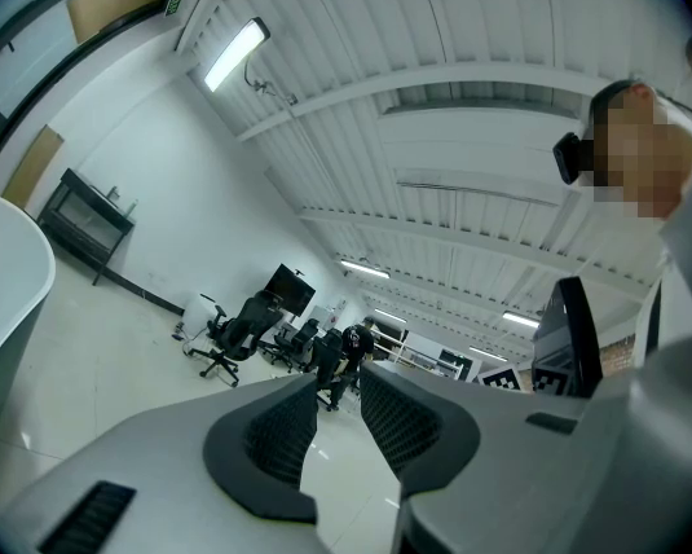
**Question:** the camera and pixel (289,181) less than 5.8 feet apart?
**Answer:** no

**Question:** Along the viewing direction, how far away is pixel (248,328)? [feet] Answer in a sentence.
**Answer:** Pixel (248,328) has a depth from the camera of 6.1 feet.

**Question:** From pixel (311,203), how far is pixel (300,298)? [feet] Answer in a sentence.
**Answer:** The Euclidean distance from pixel (311,203) to pixel (300,298) measures 6.3 feet.

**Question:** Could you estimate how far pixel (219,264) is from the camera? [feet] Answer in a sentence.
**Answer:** In camera coordinates, pixel (219,264) has a depth of 9.1 feet.

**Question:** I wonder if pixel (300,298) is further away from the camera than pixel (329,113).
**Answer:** yes

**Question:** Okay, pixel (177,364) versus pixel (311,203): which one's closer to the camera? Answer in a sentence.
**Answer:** Of the two, pixel (177,364) and pixel (311,203), the one nearest the camera is pixel (177,364).

